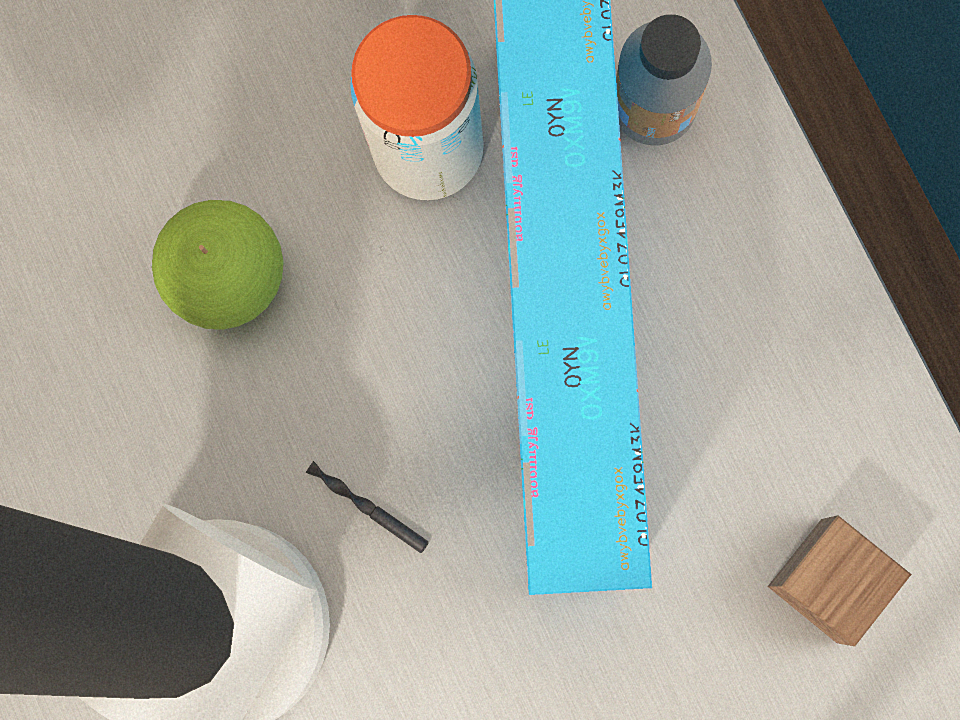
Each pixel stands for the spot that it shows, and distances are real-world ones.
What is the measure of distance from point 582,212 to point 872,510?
27.2 cm

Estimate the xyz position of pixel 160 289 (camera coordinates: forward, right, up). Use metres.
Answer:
(0.806, -0.170, 0.037)

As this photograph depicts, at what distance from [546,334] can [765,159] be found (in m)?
0.255

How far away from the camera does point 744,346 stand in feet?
2.752

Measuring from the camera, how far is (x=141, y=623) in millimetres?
597

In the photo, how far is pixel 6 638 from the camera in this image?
19.58 inches

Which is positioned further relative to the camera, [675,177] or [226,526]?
[675,177]

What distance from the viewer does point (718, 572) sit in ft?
2.693

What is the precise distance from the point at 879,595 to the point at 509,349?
23.6cm

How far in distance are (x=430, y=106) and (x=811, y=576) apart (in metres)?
0.305

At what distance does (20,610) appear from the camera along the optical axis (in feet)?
1.642

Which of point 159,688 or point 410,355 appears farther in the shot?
point 410,355

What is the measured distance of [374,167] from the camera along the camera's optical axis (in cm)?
86.0

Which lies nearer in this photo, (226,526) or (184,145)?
(226,526)

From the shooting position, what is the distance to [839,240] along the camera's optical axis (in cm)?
84.6

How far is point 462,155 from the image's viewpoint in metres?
0.794

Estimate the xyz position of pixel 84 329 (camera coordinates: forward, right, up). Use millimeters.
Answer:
(851, -222, 17)
